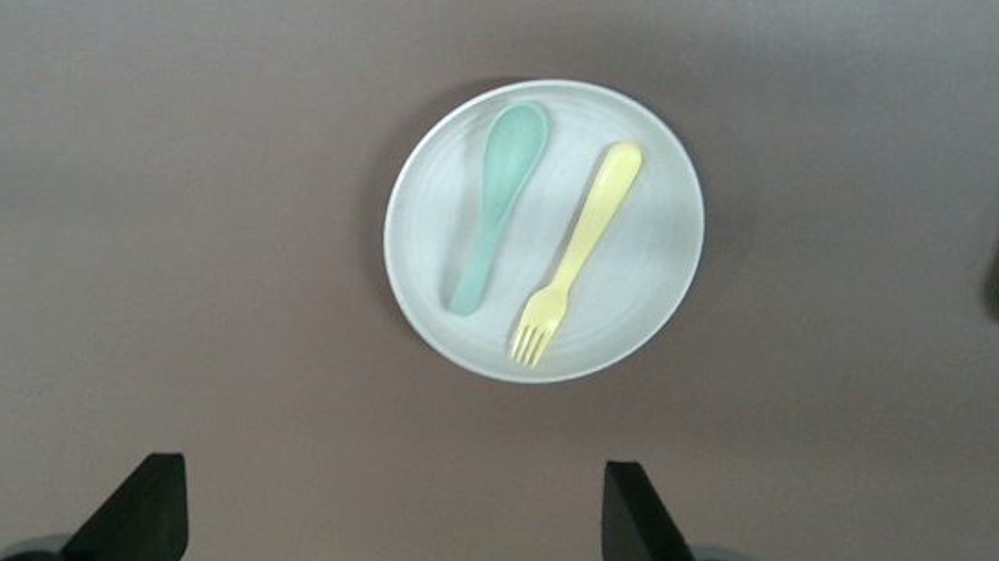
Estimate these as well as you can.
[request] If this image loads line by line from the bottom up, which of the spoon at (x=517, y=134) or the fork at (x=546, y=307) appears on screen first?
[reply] The fork.
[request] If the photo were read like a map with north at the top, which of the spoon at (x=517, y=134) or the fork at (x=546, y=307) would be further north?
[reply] The spoon.
